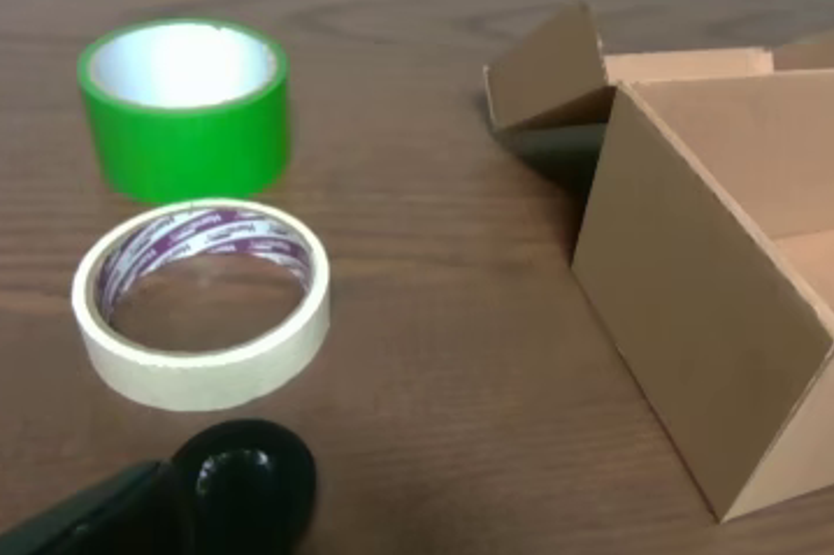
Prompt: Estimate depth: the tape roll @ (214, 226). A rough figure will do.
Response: 32 centimetres

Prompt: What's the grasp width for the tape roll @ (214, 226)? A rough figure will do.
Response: 9 centimetres

